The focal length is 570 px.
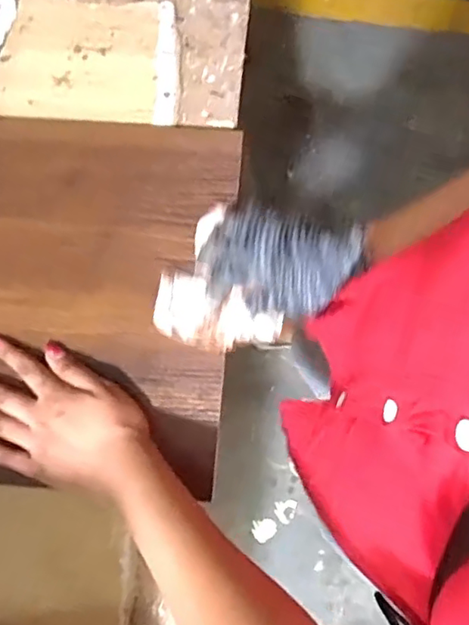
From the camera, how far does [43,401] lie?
48.1 cm

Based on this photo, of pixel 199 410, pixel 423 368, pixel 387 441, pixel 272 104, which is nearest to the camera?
pixel 423 368

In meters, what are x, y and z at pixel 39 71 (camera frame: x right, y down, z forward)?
(-0.196, -0.246, 0.568)

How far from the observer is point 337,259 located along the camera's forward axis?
44.0 cm

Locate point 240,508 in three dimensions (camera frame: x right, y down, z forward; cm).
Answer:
(1.7, 46.2, 138.0)

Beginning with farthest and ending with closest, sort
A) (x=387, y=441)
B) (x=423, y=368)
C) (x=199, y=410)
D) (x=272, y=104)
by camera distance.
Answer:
(x=272, y=104), (x=199, y=410), (x=387, y=441), (x=423, y=368)

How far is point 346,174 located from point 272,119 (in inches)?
9.93

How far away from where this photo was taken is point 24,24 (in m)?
0.578

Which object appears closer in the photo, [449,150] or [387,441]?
[387,441]

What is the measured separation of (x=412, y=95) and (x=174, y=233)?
124.3 cm

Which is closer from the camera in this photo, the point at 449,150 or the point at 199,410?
the point at 199,410

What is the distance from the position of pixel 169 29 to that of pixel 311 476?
0.449 metres

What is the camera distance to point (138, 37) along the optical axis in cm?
56.5

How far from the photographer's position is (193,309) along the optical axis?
1.609 feet

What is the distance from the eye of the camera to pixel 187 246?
516 millimetres

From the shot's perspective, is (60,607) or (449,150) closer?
(60,607)

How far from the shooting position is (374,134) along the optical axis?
153.4 centimetres

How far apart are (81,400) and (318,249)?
228mm

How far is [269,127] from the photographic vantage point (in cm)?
150.3

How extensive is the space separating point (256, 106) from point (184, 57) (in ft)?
3.218

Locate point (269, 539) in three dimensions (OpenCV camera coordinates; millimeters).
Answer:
(83, 515, 1324)

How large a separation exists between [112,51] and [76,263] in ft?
0.742

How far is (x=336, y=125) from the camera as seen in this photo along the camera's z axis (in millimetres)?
1532
